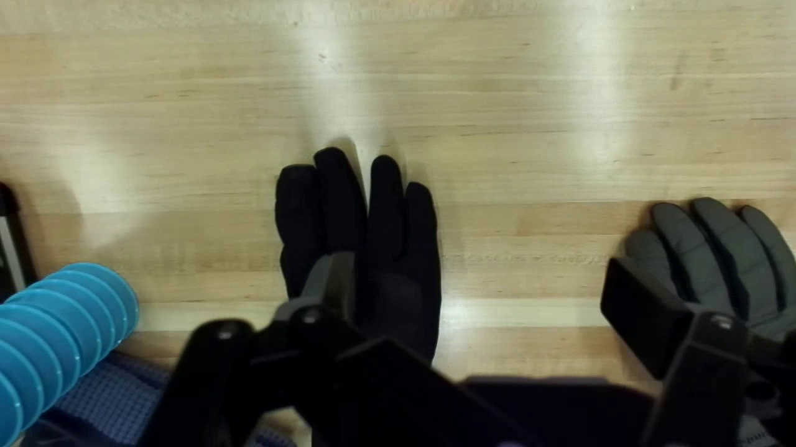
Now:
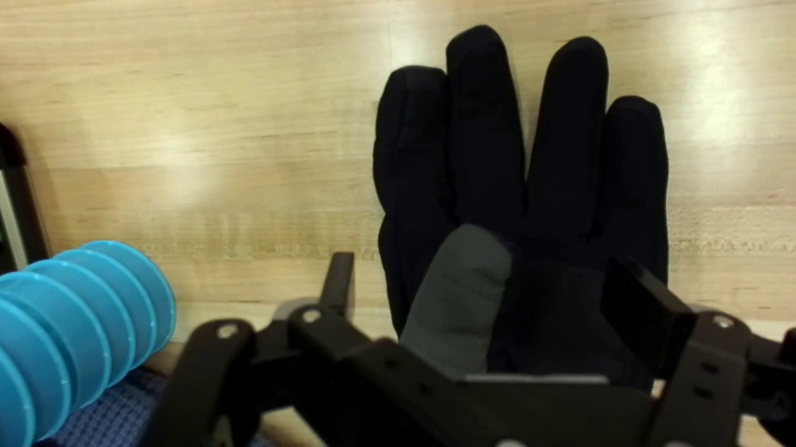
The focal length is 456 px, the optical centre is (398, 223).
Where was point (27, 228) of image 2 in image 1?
[23, 257]
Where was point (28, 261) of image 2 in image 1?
[25, 279]
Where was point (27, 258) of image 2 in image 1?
[23, 277]
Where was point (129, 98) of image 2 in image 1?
[103, 167]
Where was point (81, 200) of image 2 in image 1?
[63, 235]
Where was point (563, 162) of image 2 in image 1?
[381, 218]
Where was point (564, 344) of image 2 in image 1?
[388, 317]
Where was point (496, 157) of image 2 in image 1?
[346, 214]
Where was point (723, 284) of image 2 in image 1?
[479, 278]
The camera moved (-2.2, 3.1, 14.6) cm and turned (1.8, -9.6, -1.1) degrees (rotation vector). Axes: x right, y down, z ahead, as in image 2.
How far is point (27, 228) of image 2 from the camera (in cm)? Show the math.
Match in image 1: (23, 257)
Lens distortion: small
Without the rotation = (23, 257) rotated by (-1.8, 9.6, 1.1) degrees = (135, 261)
Disparity in x = 135 - 27 = 108 px
Pixels from centre = 135 - 398 = -263 px
Depth = (focal length * move right - pixels from centre * move ahead) / disparity = (456 * (-2.2) - (-263) * 14.6) / 108 = (-1003.2 - (-3839.8)) / 108 = 2836.6 / 108 = 26.3 cm
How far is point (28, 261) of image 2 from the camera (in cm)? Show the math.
Match in image 1: (25, 279)
Lens distortion: small
Without the rotation = (25, 279) rotated by (-1.8, 9.6, 1.1) degrees = (136, 281)
Disparity in x = 136 - 28 = 108 px
Pixels from centre = 136 - 398 = -262 px
Depth = (focal length * move right - pixels from centre * move ahead) / disparity = (456 * (-2.2) - (-262) * 14.6) / 108 = (-1003.2 - (-3825.2)) / 108 = 2822 / 108 = 26.1 cm
